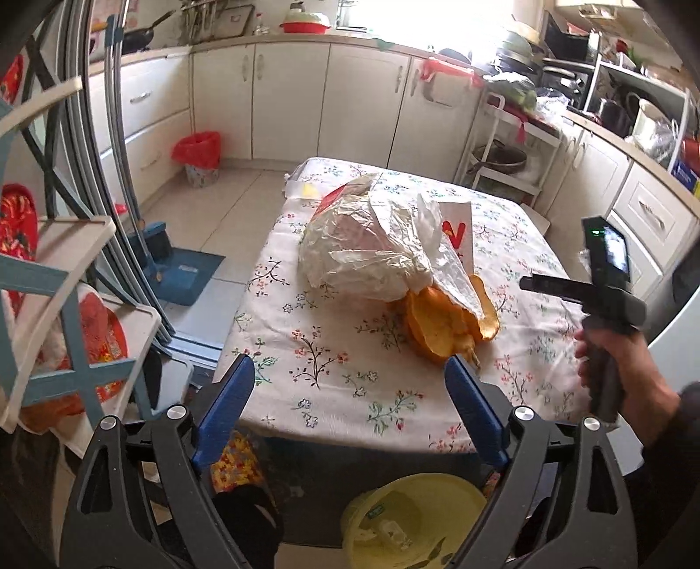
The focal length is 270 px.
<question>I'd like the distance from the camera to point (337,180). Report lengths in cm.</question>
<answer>The range from the camera to point (337,180) is 44.2 centimetres.</answer>
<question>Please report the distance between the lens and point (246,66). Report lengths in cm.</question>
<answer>Point (246,66) is at a depth of 90.8 centimetres.</answer>
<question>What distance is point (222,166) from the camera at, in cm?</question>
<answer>Point (222,166) has a depth from the camera of 132.4 centimetres.</answer>
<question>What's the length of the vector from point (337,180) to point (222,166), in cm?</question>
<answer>As the crow flies, point (337,180) to point (222,166) is 123.9 centimetres.</answer>
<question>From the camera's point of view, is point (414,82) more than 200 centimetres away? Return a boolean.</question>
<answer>false</answer>
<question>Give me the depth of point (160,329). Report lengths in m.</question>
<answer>Measured from the camera, point (160,329) is 0.575 metres away.</answer>
